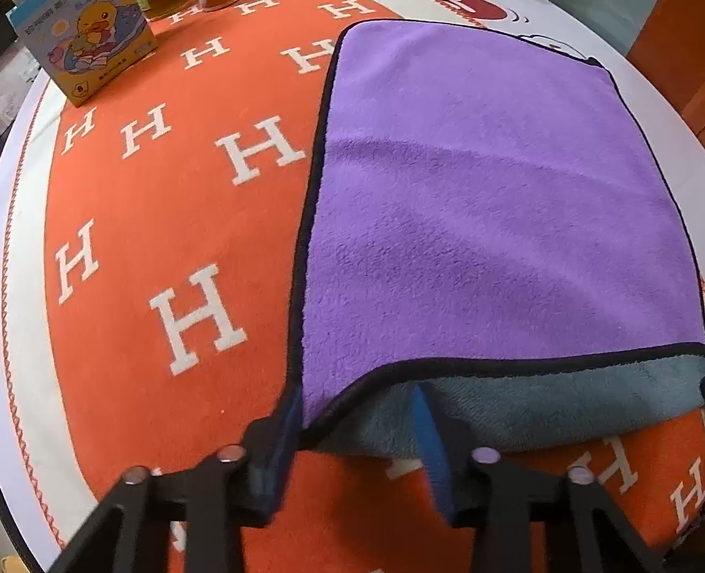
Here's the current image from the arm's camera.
Question: Need depth of the point at (x=538, y=88) from the camera. Tell me briefly.
Answer: Looks like 0.198 m.

Question: Tell me how far into the scene the orange H-patterned cloth at (x=152, y=246) sits, measured from the camera. Tell me briefly.
Answer: It's roughly 0.168 m from the lens.

Question: delta depth the point at (x=605, y=224) vs the point at (x=623, y=377)? Tell me briefly.
Answer: My estimate is 0.034 m.

Question: Give the depth of the point at (x=381, y=565) relative to the camera. Tell me briefly.
Answer: About 0.112 m.

Question: Could you check which is nearer to the camera, the point at (x=537, y=98) or the point at (x=587, y=283)? Tell me briefly.
Answer: Looks like the point at (x=587, y=283).

Question: how far away is the point at (x=353, y=443) from the camera in this shot
Tell me briefly.
Answer: 0.116 m from the camera.

